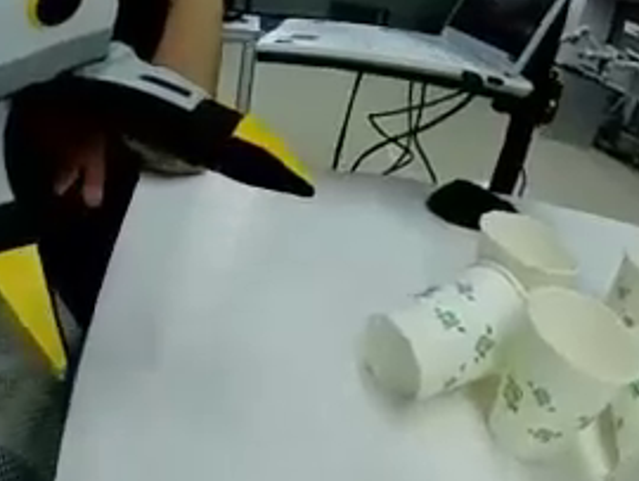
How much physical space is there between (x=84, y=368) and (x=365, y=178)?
1.268 ft

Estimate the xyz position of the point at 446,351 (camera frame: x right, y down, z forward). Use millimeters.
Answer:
(68, 58, 256)

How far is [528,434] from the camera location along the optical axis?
0.24 metres

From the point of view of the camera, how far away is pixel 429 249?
0.45 metres

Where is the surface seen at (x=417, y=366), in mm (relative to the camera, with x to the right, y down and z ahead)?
(52, 65, 252)

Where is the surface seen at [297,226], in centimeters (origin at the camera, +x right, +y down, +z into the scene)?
(-2.0, -1.3, 44.2)

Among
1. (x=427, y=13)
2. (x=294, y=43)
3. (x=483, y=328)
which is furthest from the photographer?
(x=427, y=13)

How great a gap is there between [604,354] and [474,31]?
1.675ft

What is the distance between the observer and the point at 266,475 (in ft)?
0.73

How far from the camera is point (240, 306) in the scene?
0.33 meters

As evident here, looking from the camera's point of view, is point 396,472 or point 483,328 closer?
point 396,472

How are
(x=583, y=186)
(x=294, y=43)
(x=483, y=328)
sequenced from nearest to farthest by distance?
(x=483, y=328) → (x=294, y=43) → (x=583, y=186)

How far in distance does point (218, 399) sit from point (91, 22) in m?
0.21

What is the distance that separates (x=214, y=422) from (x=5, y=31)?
216 mm

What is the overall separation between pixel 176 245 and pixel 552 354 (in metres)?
0.29

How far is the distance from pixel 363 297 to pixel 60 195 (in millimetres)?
221

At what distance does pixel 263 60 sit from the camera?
454 mm

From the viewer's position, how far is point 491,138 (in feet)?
12.05

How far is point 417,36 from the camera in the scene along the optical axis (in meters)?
0.67

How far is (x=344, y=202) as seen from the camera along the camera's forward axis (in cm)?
50.1

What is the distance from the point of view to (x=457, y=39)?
0.66 m

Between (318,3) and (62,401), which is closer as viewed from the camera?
(62,401)
